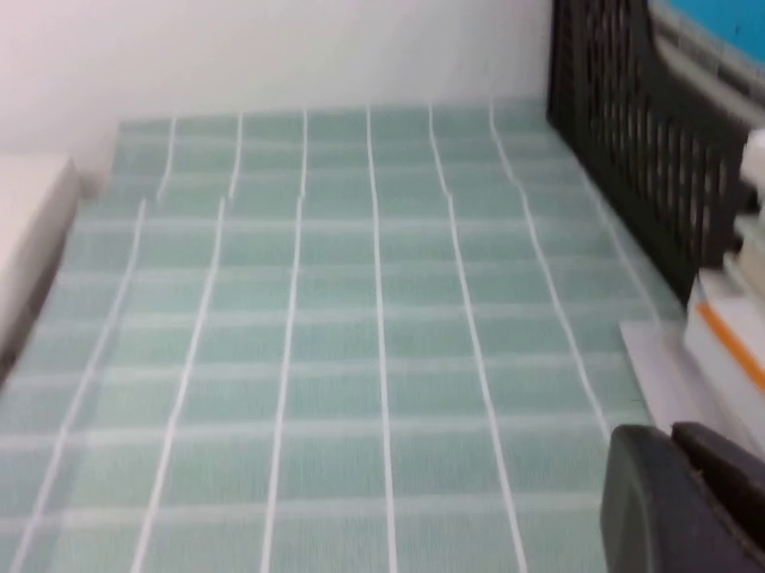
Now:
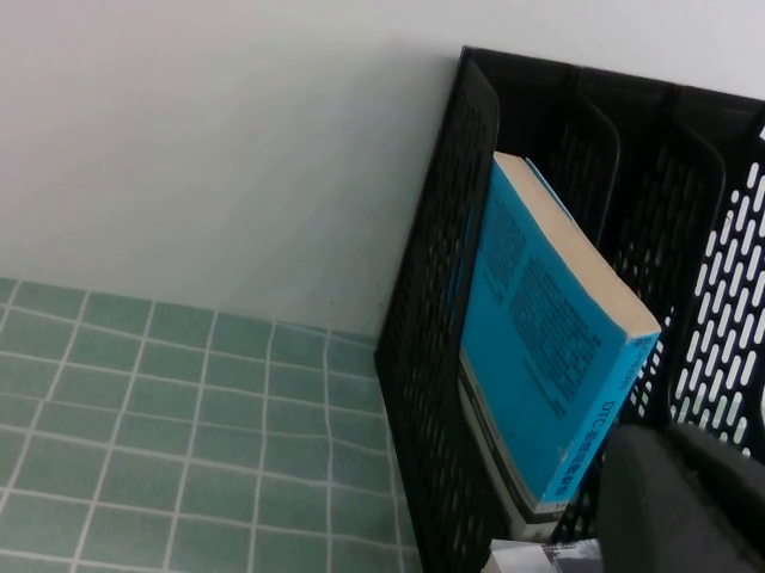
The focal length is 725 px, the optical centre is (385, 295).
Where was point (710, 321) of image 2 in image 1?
out of view
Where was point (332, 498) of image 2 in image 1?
[537, 232]
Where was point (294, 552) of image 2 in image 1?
[509, 278]
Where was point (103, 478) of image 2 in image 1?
[298, 249]
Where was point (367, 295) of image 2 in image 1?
[523, 46]
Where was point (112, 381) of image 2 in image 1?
[285, 180]
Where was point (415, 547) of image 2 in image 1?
[643, 257]
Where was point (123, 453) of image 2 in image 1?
[312, 228]
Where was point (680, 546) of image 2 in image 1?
on the gripper
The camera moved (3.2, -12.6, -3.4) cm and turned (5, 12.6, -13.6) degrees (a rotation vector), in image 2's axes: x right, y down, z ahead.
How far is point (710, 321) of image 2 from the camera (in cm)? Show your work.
Same point in image 1: out of view, so can't triangulate
Depth by eye ~ 58.4 cm
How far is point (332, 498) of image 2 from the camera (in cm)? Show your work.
Same point in image 1: (537, 232)
Lens distortion: small
Without the rotation = (537, 232) rotated by (-5, -12.6, 13.6) degrees = (379, 314)
Shift in y = 314 - 498 = -184 px
Pixels from centre = 314 - 295 = 19 px
Depth = (focal length * move down - pixels from centre * move ahead) / shift = (725 * (-12.6) - 19 * (-3.4)) / (-184) = (-9135 - (-64.6)) / (-184) = -9070.4 / (-184) = 49.3 cm
